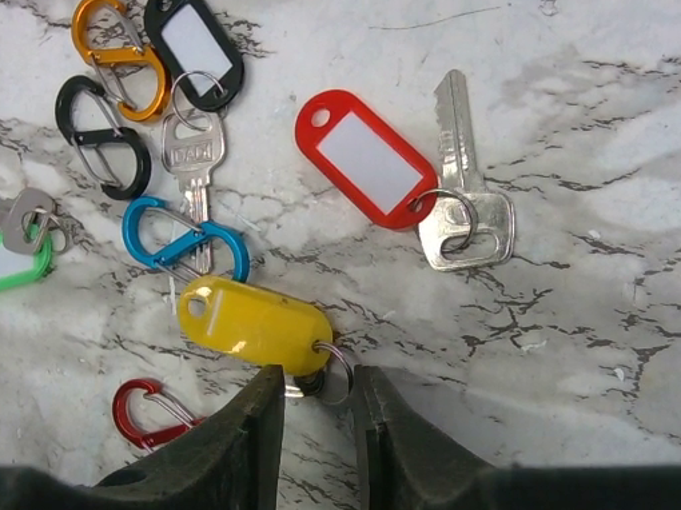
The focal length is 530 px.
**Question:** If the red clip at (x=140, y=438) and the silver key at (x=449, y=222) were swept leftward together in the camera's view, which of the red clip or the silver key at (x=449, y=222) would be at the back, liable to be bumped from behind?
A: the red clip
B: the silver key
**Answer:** B: the silver key

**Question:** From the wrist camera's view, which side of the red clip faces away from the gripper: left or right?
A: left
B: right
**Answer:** A: left

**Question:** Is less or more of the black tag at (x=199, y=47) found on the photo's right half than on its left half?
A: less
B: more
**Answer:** A: less

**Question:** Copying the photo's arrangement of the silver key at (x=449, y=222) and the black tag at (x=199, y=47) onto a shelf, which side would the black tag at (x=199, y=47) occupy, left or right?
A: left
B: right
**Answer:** A: left

